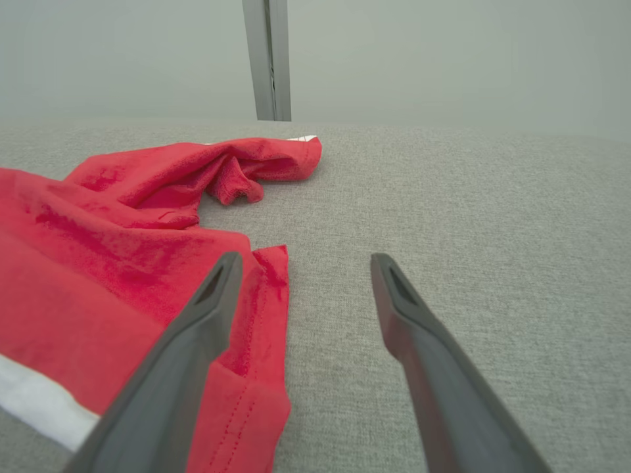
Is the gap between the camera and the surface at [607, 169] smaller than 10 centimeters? No.
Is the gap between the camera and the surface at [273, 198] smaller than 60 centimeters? Yes.
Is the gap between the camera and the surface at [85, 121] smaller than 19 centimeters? No.
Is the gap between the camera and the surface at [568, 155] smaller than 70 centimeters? Yes.
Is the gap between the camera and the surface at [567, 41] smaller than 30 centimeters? No.
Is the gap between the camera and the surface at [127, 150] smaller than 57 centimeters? Yes.
